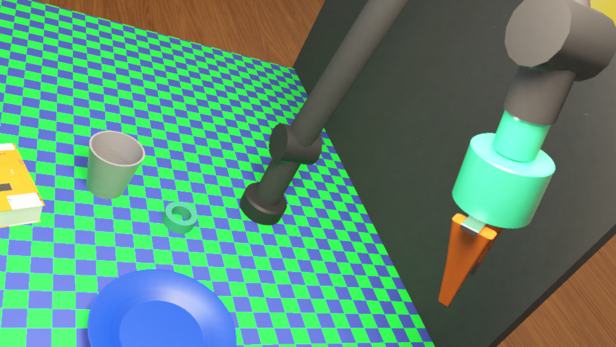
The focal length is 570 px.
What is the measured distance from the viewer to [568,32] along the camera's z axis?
43.1cm

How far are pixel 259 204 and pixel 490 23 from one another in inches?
19.32

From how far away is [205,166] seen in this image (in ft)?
3.415

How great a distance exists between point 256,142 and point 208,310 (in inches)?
18.58

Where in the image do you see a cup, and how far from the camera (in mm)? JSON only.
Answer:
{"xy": [108, 173], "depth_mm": 830}

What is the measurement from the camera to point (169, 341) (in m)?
0.728

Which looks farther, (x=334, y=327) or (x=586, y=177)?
(x=334, y=327)

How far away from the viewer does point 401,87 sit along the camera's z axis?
111.6cm

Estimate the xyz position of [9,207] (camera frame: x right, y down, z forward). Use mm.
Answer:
(-390, 45, 740)

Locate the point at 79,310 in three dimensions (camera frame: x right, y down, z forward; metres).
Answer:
(-0.287, 0.172, 0.709)

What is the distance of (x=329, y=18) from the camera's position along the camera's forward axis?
4.601 feet

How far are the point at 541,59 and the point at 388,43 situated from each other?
75.0 cm

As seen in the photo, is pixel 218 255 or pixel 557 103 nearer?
pixel 557 103

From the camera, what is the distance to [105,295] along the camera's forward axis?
721mm

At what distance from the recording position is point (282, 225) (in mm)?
1010

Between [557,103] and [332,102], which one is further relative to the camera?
[332,102]

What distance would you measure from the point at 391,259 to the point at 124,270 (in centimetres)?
50.3

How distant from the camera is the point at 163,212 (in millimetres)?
892
